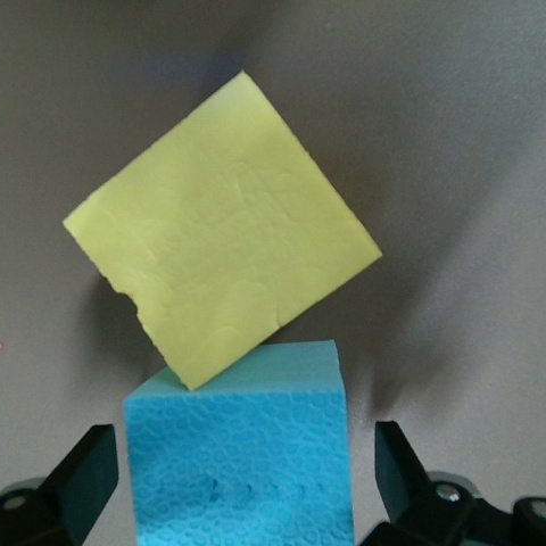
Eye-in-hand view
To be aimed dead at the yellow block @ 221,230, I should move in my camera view up.
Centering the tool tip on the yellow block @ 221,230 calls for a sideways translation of 0.3 centimeters to the left.
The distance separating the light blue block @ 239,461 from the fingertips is 5.2 centimeters.
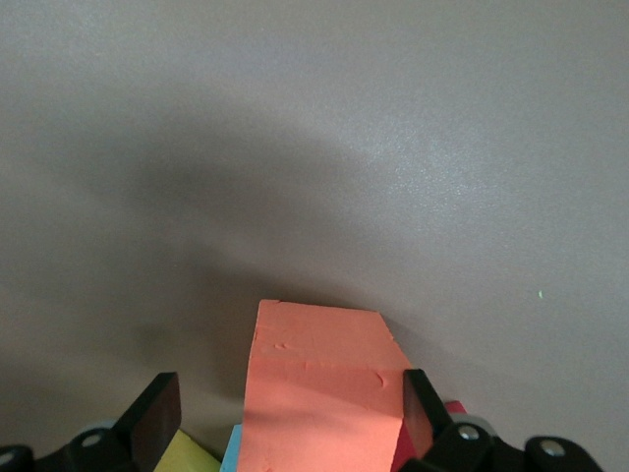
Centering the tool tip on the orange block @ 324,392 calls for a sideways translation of 1.3 centimeters to the right.
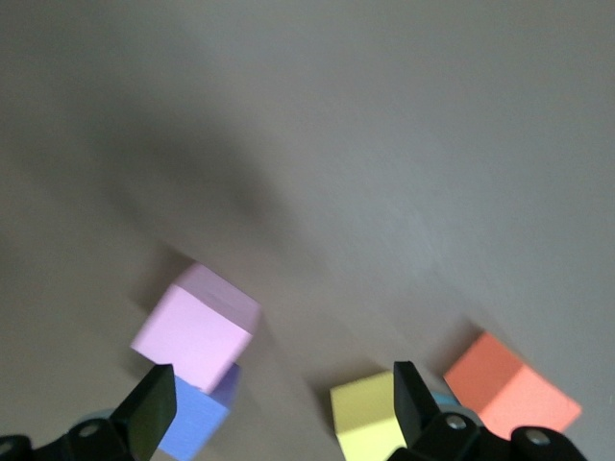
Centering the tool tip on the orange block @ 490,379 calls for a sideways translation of 15.4 centimeters to the right.
